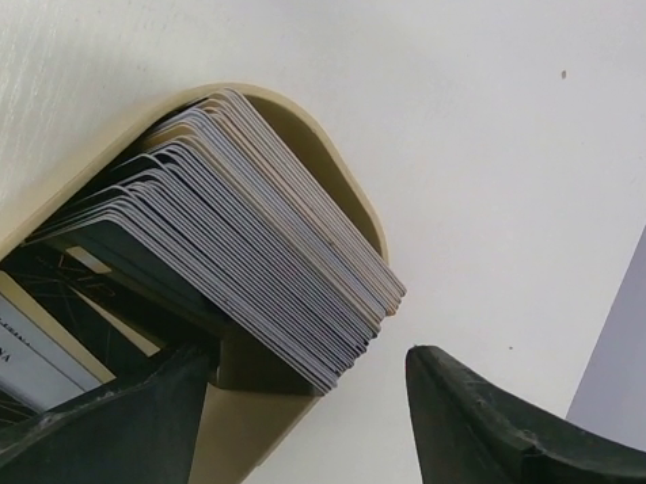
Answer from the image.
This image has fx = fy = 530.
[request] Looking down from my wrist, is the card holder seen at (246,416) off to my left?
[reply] Yes
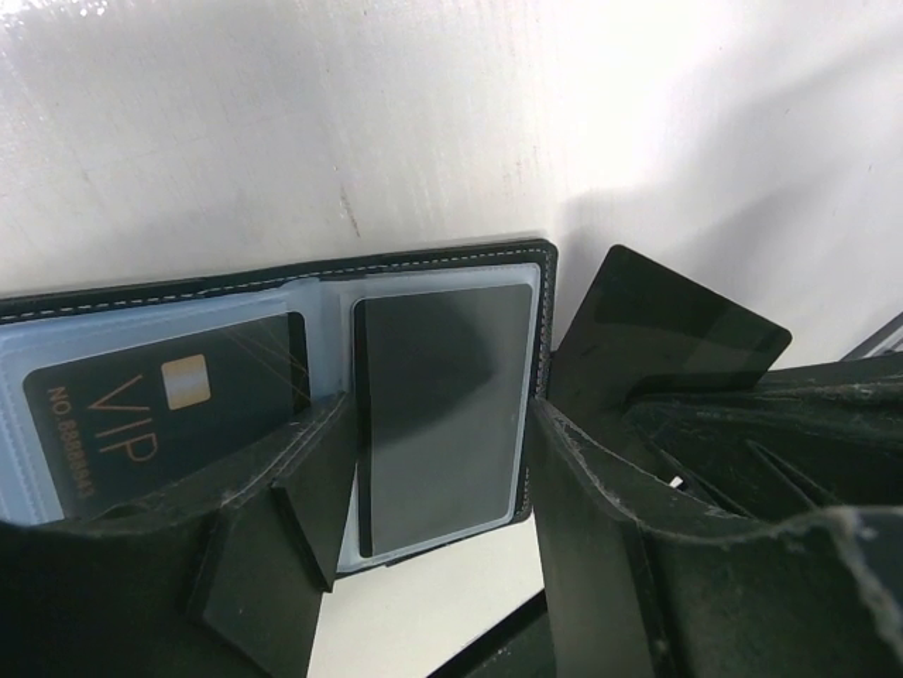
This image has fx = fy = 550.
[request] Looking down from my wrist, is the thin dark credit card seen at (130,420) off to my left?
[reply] Yes
